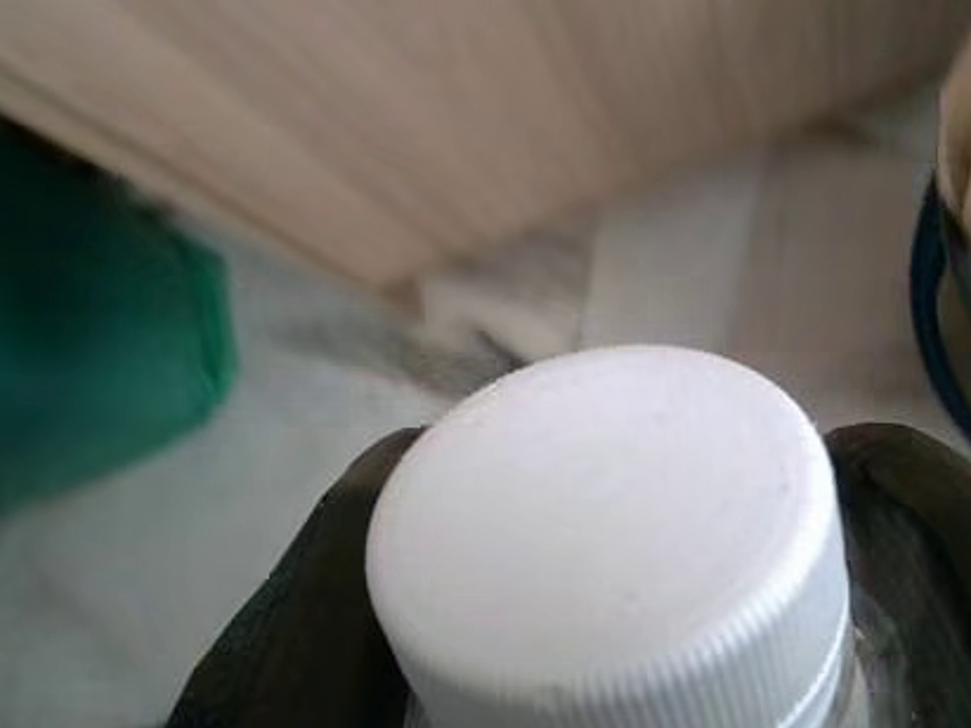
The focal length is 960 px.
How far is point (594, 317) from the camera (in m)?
0.783
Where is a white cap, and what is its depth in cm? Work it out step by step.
Location: (605, 554)
Edge pixels: (379, 619), (845, 574)
Apparent size = sqrt((845 - 379)^2 + (619 - 574)^2) = 468 px
Real size ≈ 3.1 cm
Distance = focal length * real size / apparent size = 960 * 3.1 / 468 = 6.4 cm
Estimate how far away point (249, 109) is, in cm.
47.1
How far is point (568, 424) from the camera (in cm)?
7.2
